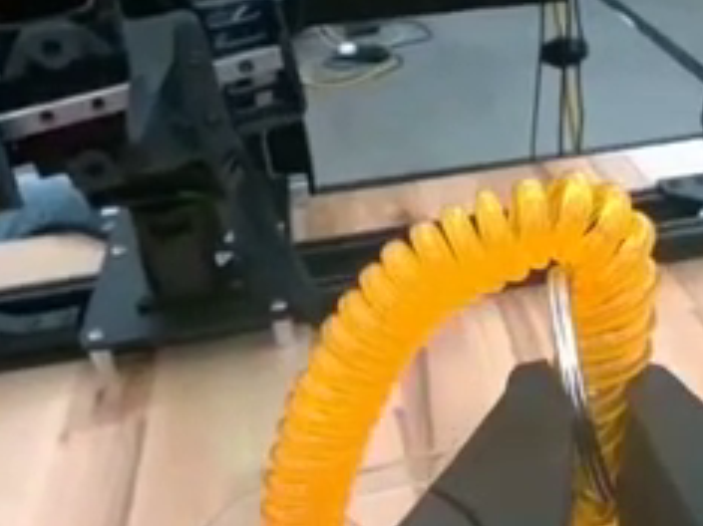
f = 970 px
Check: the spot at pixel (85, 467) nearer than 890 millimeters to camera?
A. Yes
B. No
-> A. Yes
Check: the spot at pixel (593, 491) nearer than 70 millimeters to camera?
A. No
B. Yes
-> A. No
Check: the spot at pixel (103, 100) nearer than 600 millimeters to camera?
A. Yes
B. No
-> A. Yes
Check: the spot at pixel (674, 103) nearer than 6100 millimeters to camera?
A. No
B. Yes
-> B. Yes
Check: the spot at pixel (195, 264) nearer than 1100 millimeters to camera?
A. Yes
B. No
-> A. Yes
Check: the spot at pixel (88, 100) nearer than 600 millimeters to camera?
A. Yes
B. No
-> A. Yes
